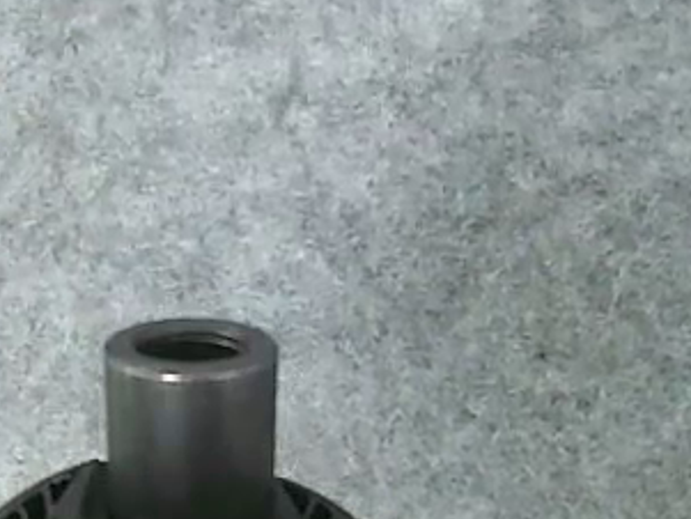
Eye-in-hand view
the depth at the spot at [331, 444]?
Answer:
8.7 inches
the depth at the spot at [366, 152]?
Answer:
9.3 inches
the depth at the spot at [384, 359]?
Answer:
8.8 inches
